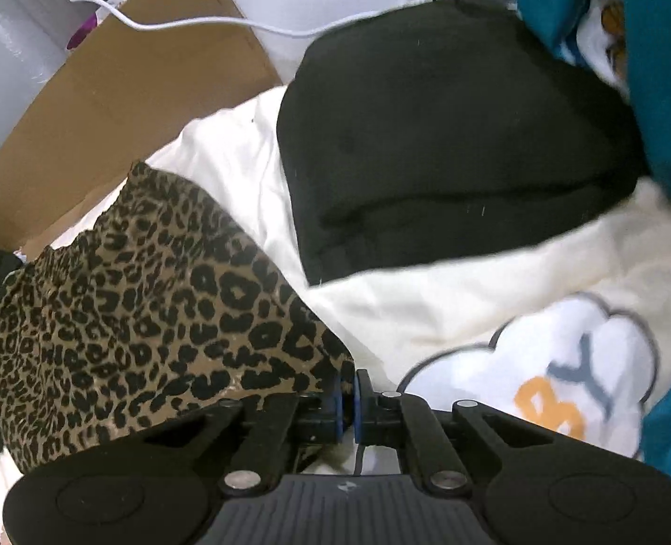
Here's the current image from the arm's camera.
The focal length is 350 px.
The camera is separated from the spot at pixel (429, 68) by 26.2 centimeters.
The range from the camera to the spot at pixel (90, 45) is 33.0 centimeters.
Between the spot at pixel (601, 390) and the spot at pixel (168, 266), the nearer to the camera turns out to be the spot at pixel (601, 390).
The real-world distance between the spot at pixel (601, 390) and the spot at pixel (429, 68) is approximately 26.8 centimeters.
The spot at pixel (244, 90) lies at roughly 43.6 centimeters from the camera.
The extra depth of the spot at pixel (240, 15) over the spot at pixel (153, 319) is 5.3 centimeters.
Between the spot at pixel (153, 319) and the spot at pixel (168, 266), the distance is 5.2 centimeters.
